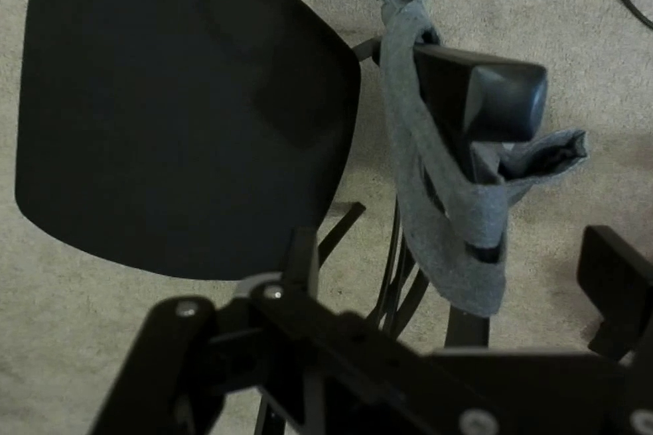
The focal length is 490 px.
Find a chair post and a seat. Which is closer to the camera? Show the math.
Chair post: pixel (446, 87), depth ≈ 18.0 cm
Seat: pixel (178, 126), depth ≈ 61.0 cm
Compare the depths: 18.0 < 61.0
Closer to the camera: chair post
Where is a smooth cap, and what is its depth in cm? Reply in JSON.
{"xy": [505, 102], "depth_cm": 15.1}
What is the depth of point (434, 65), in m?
0.202
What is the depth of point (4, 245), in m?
1.311
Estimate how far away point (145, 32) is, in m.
0.575
